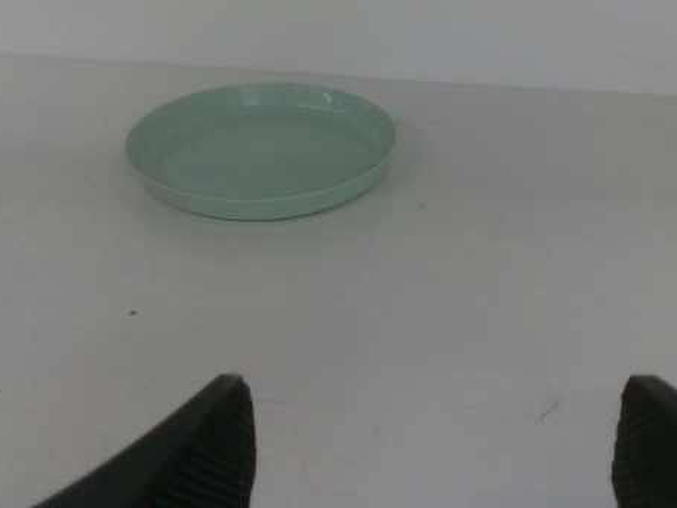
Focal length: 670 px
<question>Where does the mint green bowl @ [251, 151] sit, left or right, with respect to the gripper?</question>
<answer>left</answer>
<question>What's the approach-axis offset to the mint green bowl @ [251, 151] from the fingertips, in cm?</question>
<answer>37.6 cm</answer>
